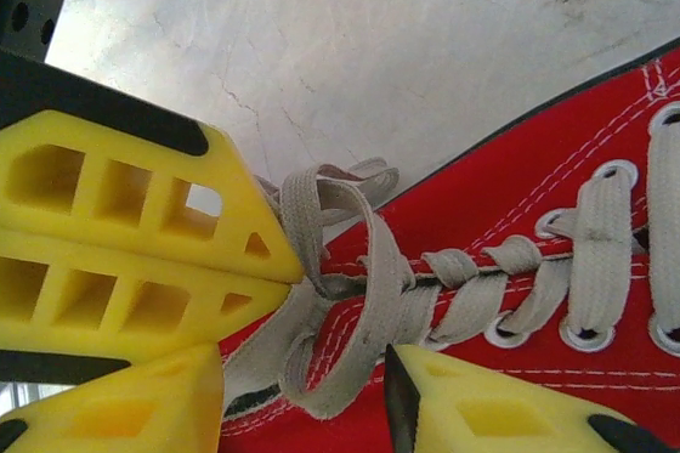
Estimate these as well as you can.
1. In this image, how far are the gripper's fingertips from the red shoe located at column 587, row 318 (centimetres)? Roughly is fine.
6 centimetres.
